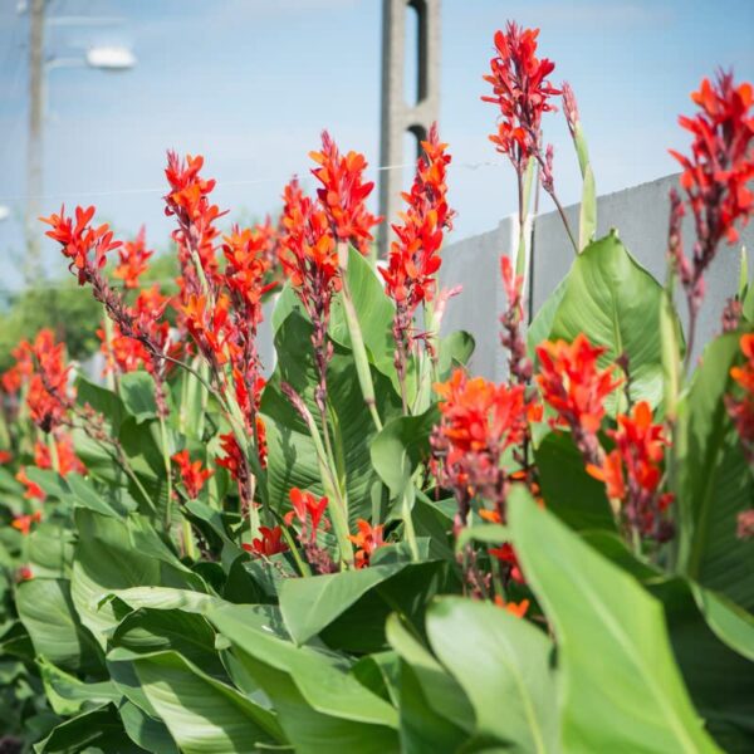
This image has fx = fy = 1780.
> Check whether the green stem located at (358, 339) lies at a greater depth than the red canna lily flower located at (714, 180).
yes
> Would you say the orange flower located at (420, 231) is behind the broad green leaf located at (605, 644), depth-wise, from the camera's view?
yes
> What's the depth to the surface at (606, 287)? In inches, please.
about 85.8 in
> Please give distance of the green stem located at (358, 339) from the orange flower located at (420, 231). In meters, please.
about 0.179 m
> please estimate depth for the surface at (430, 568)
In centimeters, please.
about 209.9 cm
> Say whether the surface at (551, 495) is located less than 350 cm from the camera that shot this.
yes
